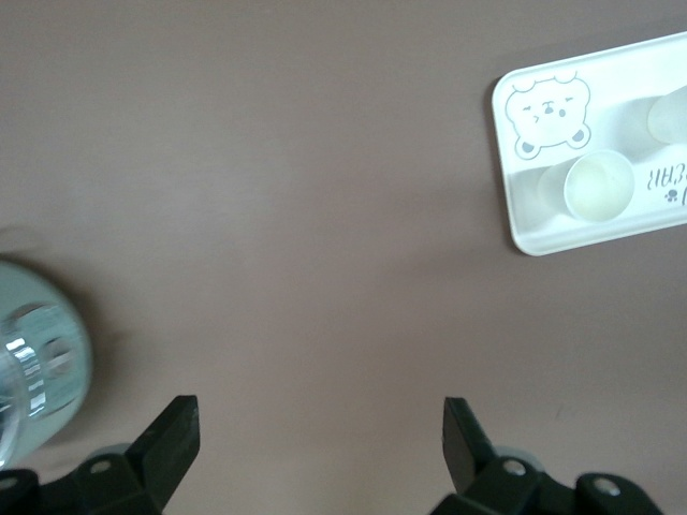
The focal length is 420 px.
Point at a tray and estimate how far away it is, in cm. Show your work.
Position in the image: (597, 97)
Edges: (582, 56), (622, 236)
Size in pixels = sqrt((622 - 582)^2 + (236 - 56)^2) = 184 px
Physical size: about 22.3 cm
Depth = focal length * physical size / size in pixels = 420 * 22.3 / 184 = 50.9 cm
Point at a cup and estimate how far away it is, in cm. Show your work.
Position in the image: (590, 188)
Edges: (586, 155), (586, 220)
Size in pixels = 220 - 155 = 65 px
Physical size: about 6.9 cm
Depth = focal length * physical size / size in pixels = 420 * 6.9 / 65 = 44.6 cm
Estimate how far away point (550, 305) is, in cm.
53.6
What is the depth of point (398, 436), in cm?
56.3
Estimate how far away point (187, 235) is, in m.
0.51
